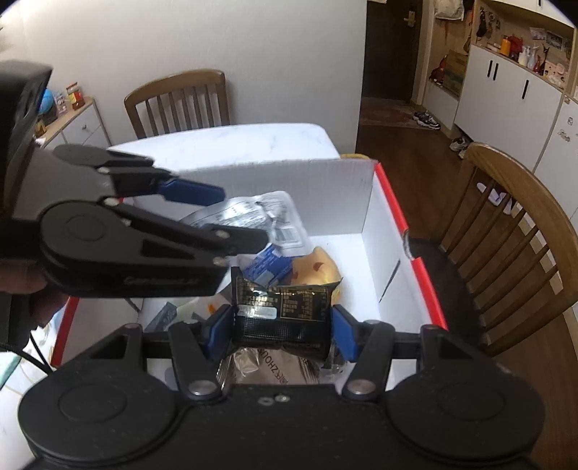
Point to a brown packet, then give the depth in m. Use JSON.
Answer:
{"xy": [275, 369], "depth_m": 0.193}

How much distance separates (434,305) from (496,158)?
558mm

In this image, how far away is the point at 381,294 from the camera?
259 mm

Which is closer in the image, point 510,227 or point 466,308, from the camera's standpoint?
point 510,227

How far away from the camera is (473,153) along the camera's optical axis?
0.504 metres

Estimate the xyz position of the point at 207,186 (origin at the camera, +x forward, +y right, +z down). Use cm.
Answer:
(19.9, -5.9, -4.8)

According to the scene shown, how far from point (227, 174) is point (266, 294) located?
0.165 metres

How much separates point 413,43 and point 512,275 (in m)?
2.434

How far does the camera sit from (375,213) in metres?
0.269

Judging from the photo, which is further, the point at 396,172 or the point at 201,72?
the point at 396,172

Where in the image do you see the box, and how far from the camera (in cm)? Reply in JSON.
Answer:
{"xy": [365, 187], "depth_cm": 27.6}

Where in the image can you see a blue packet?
[269,265]

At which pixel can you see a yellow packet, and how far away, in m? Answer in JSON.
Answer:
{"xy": [318, 267], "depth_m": 0.247}

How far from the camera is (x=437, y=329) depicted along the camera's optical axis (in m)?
0.084

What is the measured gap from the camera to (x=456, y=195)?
0.609 meters

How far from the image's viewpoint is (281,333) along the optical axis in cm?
13.3

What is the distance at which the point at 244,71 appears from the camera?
38.21 inches

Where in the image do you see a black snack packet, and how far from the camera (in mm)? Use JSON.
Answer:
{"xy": [285, 318], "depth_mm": 135}

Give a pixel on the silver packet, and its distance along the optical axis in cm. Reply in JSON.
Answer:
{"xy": [253, 213], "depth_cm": 21.3}

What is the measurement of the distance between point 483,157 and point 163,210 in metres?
0.673

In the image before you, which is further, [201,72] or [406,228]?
[201,72]

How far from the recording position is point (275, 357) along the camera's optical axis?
197 mm

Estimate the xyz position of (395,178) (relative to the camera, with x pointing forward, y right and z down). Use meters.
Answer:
(1.657, 0.754, -0.463)
